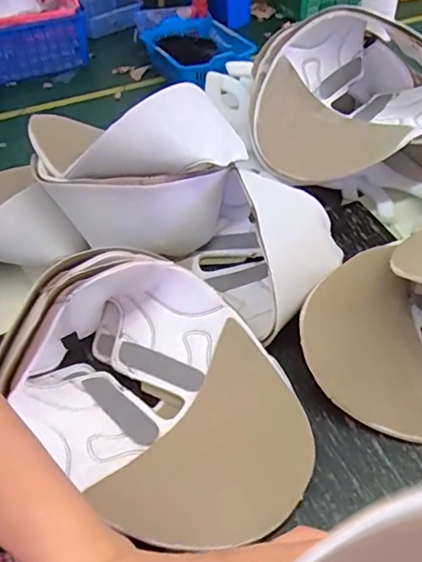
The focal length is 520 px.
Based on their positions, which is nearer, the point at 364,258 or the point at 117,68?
the point at 364,258

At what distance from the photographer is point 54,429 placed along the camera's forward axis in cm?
37.0

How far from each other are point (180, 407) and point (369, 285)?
0.18 meters

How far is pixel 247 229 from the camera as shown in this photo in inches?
20.46

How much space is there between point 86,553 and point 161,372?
0.594 ft

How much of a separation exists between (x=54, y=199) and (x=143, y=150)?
0.09 metres

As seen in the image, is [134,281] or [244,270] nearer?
[134,281]

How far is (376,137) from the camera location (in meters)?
0.53

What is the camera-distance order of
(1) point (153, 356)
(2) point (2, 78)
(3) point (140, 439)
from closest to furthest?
(3) point (140, 439)
(1) point (153, 356)
(2) point (2, 78)

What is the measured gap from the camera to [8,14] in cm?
215.6

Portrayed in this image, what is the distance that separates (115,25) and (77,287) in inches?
102.30

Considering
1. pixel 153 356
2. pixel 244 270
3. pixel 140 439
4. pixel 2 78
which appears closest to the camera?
pixel 140 439

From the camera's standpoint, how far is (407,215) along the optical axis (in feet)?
1.85

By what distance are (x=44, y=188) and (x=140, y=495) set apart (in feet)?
0.85

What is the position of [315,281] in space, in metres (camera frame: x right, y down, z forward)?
(0.089, 0.000, 0.435)

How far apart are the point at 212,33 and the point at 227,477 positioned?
2405 millimetres

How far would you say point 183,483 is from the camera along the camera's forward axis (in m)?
0.36

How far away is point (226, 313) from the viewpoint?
0.42m

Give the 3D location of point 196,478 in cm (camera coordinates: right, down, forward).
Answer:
(-1.0, 13.7, 36.3)

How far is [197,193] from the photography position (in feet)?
1.55

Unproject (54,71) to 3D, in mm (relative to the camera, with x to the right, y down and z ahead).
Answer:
(-717, -962, 2357)

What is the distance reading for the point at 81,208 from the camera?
43.7cm

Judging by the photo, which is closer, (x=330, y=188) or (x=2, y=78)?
(x=330, y=188)
